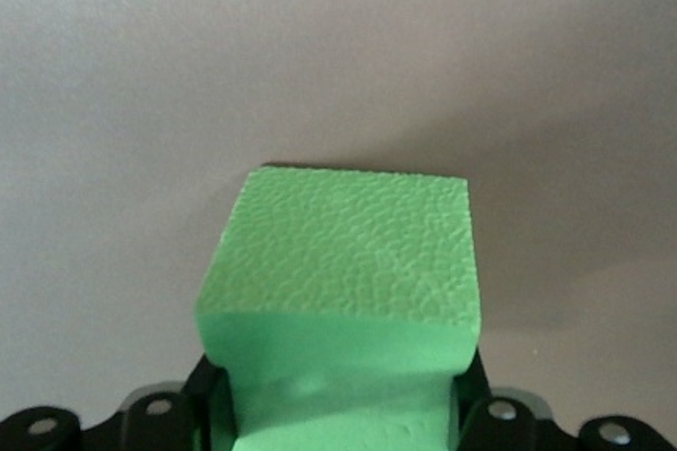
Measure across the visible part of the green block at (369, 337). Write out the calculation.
Actual span ~ 5.8 cm
Endpoints: (199, 327), (476, 344)
Span in pixels = sqrt((476 - 199)**2 + (344 - 327)**2) = 278 px
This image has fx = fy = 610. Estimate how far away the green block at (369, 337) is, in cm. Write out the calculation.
Depth = focal length * actual span / span in pixels = 610 * 5.8 / 278 = 12.7 cm
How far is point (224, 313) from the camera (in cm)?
12.5
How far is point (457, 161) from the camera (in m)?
0.174
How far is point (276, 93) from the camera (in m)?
0.168
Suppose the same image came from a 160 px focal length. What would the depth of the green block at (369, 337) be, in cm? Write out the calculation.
Depth = focal length * actual span / span in pixels = 160 * 5.8 / 278 = 3.3 cm
